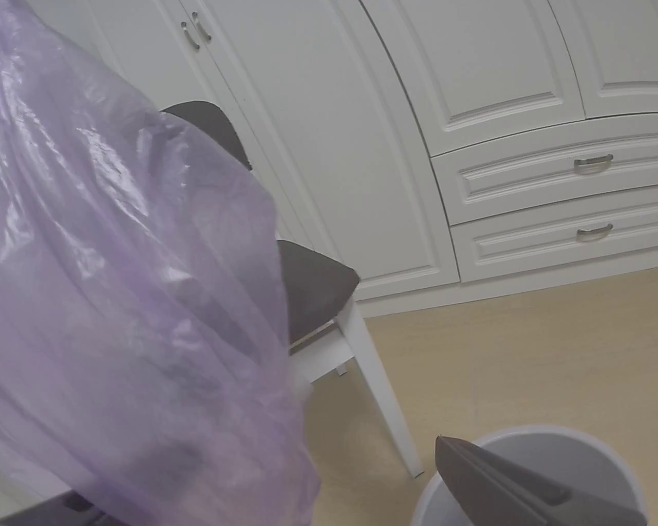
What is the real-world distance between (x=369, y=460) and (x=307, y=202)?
68.0 centimetres

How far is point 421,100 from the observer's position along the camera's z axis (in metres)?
0.569

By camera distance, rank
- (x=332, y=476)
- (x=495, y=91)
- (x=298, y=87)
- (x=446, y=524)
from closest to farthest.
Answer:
(x=446, y=524)
(x=332, y=476)
(x=495, y=91)
(x=298, y=87)

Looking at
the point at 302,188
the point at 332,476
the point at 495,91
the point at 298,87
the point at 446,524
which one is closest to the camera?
the point at 446,524

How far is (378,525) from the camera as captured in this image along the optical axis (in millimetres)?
330

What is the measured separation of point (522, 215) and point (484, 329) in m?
0.315

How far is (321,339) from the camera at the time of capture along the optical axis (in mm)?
266

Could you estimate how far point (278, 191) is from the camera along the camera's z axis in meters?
0.791

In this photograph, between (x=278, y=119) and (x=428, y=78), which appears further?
(x=278, y=119)

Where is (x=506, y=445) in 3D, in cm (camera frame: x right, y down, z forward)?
(19.6, 18.6, 21.6)

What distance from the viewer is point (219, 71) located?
64.6 centimetres

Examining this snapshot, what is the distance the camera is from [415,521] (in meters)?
0.175

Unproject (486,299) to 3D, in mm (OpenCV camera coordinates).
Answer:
(488, 99, 761)

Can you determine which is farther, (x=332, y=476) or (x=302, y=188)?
(x=302, y=188)

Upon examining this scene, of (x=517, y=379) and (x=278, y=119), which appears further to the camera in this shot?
(x=278, y=119)

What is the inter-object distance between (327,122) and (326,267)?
513 mm

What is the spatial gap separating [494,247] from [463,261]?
0.306 ft

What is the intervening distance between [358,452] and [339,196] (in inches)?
25.34

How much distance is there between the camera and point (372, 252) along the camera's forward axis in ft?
2.623

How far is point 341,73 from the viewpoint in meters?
0.586

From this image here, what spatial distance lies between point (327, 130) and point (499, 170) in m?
0.428

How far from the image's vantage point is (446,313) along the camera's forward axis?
0.788m

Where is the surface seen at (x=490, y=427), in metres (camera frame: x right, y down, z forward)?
(0.328, 0.311, 0.422)
